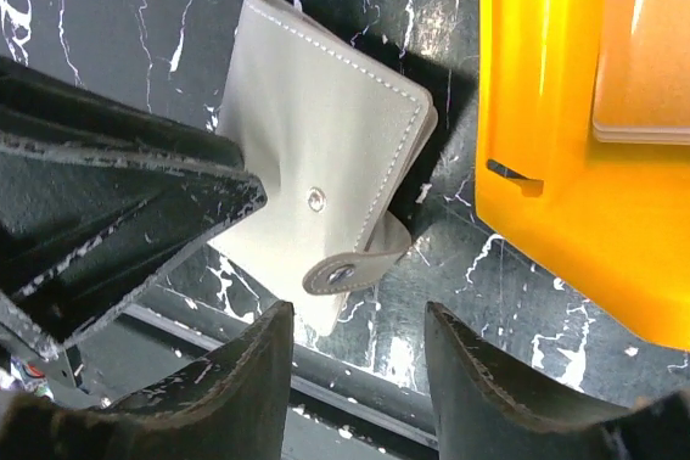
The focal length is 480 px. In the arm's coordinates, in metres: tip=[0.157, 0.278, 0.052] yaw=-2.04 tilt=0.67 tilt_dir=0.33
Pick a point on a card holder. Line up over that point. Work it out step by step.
Card holder: pixel (330, 127)
Where the gripper would land: (415, 267)
Offset right in the image ≈ -0.021 m
Offset up in the image ≈ 0.054 m
Image right, in the arm's axes = (cos(yaw), sin(yaw)) = (cos(-2.04), sin(-2.04)) = (-0.452, -0.892)
Image up, in the arm's axes = (-sin(yaw), cos(yaw)) = (0.892, -0.452)
Move = offset right × image right + offset up × image up = -0.021 × (-0.452, -0.892) + 0.054 × (0.892, -0.452) = (0.058, -0.006) m
Target = tip + move = (0.157, 0.278) + (0.058, -0.006) = (0.215, 0.272) m
Distance to move = √(0.058² + (-0.006)²) = 0.058 m
Lined up already (within 0.02 m)? 0.058 ≥ 0.02, so no
